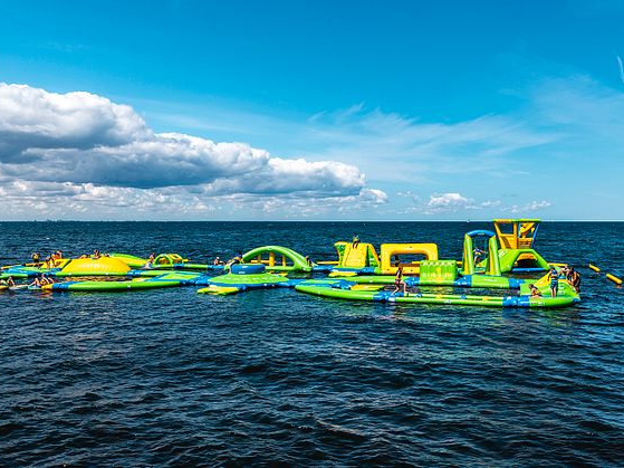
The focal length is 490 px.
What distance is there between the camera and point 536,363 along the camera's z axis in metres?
23.7

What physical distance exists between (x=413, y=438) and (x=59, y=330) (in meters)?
23.4

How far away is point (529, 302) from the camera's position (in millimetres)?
35651

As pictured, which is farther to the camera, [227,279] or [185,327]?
[227,279]

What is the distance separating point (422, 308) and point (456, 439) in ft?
66.4

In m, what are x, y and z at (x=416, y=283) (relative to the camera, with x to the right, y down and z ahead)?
(9.62, 4.54, 45.34)

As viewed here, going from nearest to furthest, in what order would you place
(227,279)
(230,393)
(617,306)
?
1. (230,393)
2. (617,306)
3. (227,279)

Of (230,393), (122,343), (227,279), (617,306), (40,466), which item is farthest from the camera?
(227,279)

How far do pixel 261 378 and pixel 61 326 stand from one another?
16.5 metres

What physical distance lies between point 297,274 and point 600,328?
3209cm

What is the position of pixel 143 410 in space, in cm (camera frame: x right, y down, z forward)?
(-621, 650, 1776)

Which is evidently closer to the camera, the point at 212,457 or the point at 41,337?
the point at 212,457

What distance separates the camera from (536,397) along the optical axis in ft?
63.8

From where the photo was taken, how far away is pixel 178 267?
2315 inches

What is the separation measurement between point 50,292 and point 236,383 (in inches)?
1200

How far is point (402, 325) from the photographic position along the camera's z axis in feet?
102

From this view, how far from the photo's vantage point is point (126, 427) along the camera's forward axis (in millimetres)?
16424

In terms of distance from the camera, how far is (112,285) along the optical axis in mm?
43464

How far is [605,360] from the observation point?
24.5 metres

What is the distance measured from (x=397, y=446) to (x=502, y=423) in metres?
4.12

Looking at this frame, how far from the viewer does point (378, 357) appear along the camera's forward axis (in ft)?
80.0

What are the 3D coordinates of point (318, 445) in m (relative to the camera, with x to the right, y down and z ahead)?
(0.20, 6.69, 15.49)

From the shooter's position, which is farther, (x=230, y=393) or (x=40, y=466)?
(x=230, y=393)
